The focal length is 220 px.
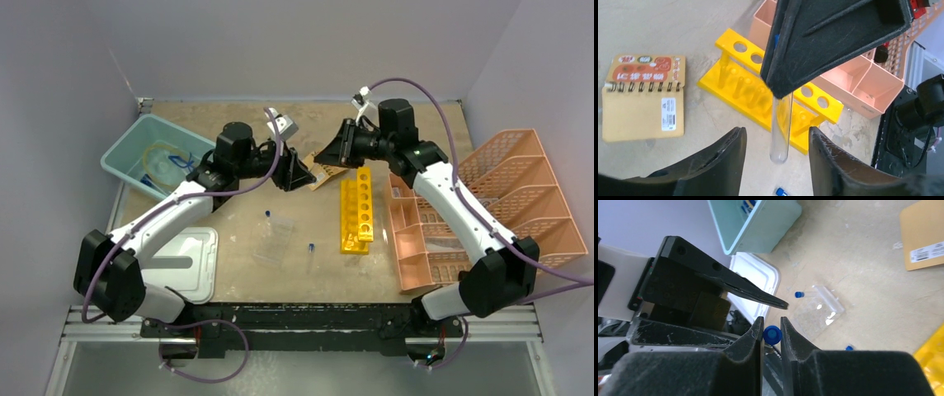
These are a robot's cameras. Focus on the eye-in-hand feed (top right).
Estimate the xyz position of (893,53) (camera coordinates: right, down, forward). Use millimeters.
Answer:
(310, -112, 530)

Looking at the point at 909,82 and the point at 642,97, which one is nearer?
the point at 642,97

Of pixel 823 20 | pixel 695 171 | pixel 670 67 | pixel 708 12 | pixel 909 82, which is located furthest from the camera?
pixel 909 82

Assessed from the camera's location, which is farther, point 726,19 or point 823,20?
point 726,19

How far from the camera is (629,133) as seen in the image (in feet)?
1.11

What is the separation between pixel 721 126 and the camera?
1.263 feet

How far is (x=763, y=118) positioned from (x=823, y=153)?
306 millimetres

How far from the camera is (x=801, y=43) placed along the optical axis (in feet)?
0.37

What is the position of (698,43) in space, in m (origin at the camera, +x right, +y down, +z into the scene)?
(-0.140, -0.106, 0.437)

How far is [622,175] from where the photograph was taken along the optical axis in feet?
1.05

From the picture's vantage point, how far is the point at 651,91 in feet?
1.14

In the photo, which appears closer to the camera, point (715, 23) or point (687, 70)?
point (687, 70)

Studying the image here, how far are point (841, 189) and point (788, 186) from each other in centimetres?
33.9

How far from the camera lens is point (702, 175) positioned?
7.4 cm

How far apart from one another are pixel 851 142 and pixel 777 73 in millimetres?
380

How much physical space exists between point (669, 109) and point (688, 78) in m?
0.07

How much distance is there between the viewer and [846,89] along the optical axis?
1.534 feet

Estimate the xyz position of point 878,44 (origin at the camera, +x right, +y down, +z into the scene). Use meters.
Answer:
(0.056, -0.028, 0.111)

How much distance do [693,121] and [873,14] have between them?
33.0 centimetres

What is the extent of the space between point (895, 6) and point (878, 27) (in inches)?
0.50

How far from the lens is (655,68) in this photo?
1.212 ft

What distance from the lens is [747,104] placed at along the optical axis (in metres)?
0.40

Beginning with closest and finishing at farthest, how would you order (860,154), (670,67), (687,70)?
(670,67) < (687,70) < (860,154)
